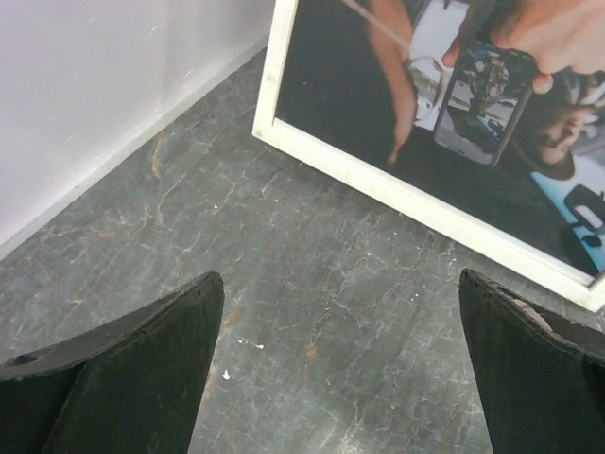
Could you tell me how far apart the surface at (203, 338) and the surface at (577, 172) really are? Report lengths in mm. 332 mm.
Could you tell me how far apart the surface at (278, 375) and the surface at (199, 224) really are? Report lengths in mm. 210 mm.
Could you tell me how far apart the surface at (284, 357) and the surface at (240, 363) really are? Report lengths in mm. 49 mm.
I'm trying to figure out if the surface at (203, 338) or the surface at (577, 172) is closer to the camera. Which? The surface at (203, 338).
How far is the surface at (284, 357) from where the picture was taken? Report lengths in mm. 455 mm.
